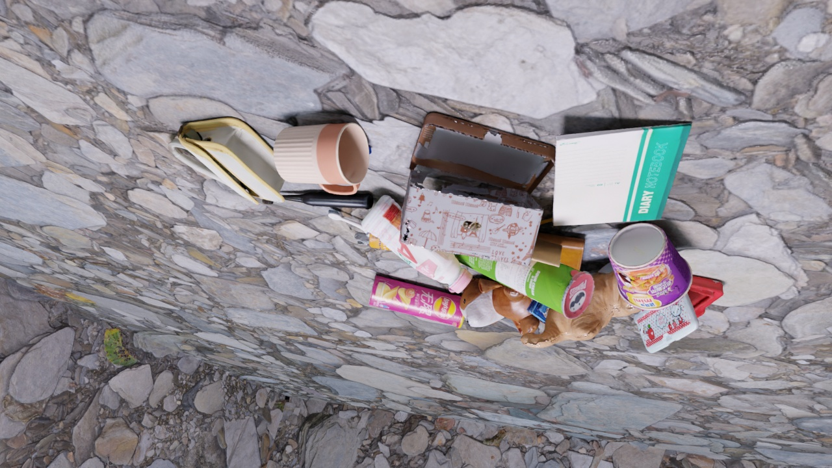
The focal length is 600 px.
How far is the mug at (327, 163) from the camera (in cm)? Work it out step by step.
Edges: (273, 158), (369, 158)
Physical span across the view: about 13.4 cm
Span in the image = 369 - 273 = 96 px
Depth = focal length * physical span / span in the image = 600 * 13.4 / 96 = 83.8 cm
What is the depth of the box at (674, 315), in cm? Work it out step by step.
Edges: (641, 338), (722, 284)
Physical span across the view: about 17.4 cm
Span in the image = sqrt((722 - 641)^2 + (338 - 284)^2) = 97 px
Depth = focal length * physical span / span in the image = 600 * 17.4 / 97 = 107.6 cm
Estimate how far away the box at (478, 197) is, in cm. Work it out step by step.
Edges: (407, 181), (542, 213)
Physical span across the view: about 18.5 cm
Span in the image = sqrt((542 - 407)^2 + (213 - 181)^2) = 139 px
Depth = focal length * physical span / span in the image = 600 * 18.5 / 139 = 79.9 cm
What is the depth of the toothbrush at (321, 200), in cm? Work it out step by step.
Edges: (283, 197), (374, 200)
Physical span across the view: about 15.5 cm
Span in the image = sqrt((374 - 283)^2 + (200 - 197)^2) = 91 px
Depth = focal length * physical span / span in the image = 600 * 15.5 / 91 = 102.2 cm
